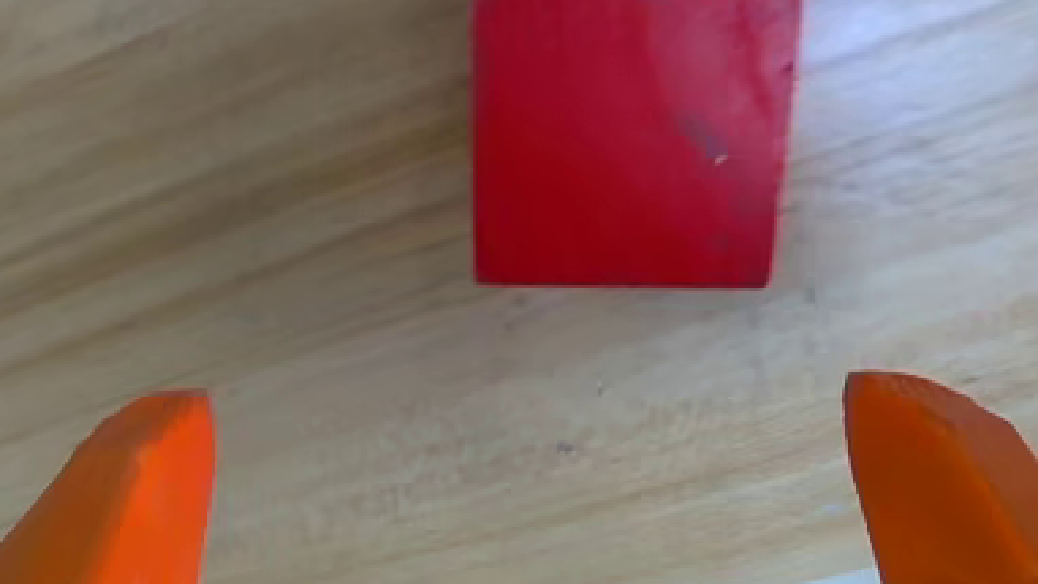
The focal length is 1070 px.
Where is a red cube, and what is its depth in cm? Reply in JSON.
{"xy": [634, 74], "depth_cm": 13.2}
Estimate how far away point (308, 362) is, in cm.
19.9
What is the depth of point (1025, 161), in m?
0.171
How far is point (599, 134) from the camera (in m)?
0.135
